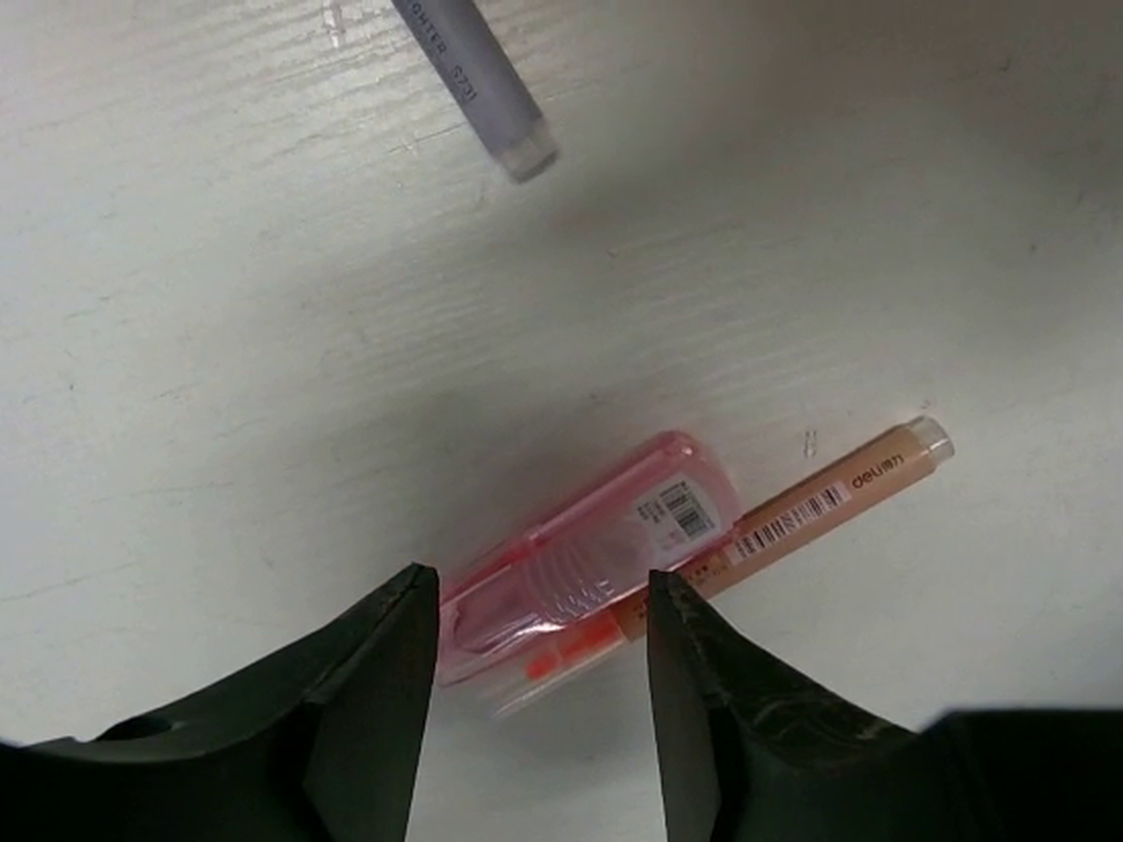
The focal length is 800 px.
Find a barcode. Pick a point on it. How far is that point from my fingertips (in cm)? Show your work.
Where the fingertips would meet: at (539, 586), depth ≈ 14.9 cm
Barcode: at (835, 497), depth ≈ 17.4 cm
Forward = object depth − fingertip depth = 17.4 − 14.9 = 2.5 cm
Right of the fingertips ≈ 6.3 cm
Down from the fingertips ≈ -1.6 cm
Distance = √(forward² + right² + down²) = √(2.5² + 6.3² + (-1.6)²) = 7.0 cm
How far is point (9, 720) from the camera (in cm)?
19.4
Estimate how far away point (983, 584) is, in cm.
19.2
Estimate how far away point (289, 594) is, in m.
0.183
